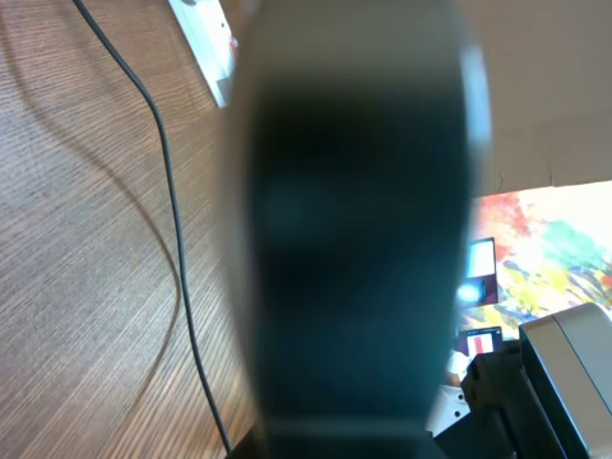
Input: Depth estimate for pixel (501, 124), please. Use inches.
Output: 31.9 in.
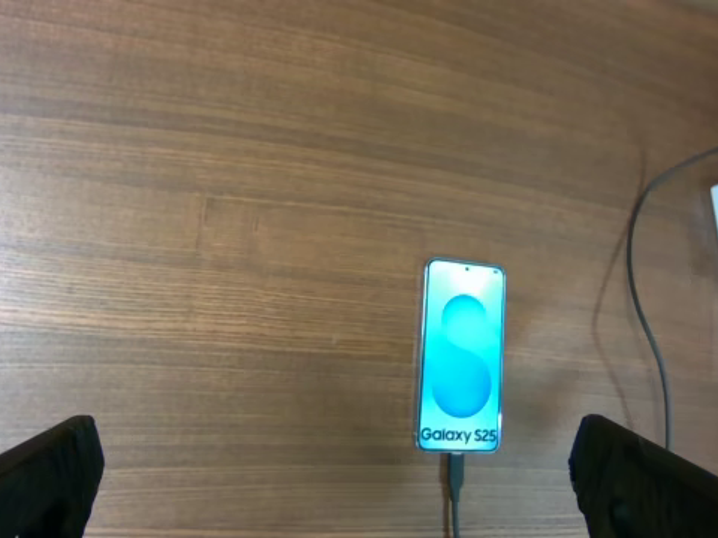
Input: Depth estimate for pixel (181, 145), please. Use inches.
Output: 13.4 in.
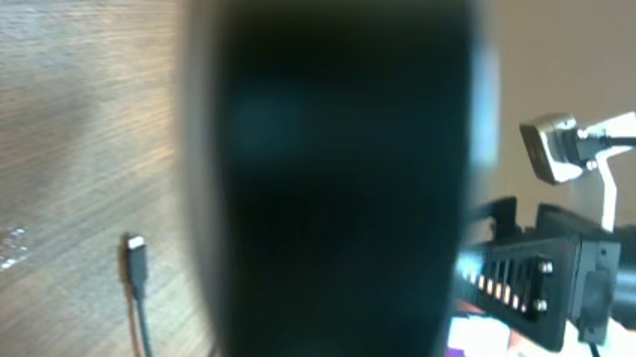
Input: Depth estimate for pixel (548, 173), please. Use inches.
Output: 12.1 in.
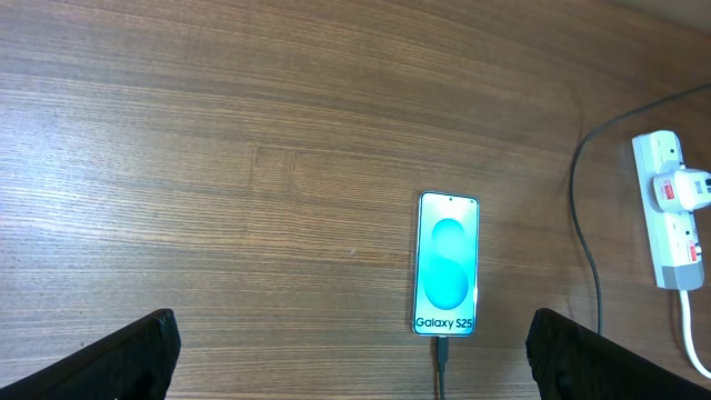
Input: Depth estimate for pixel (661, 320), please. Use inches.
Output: 18.2 in.
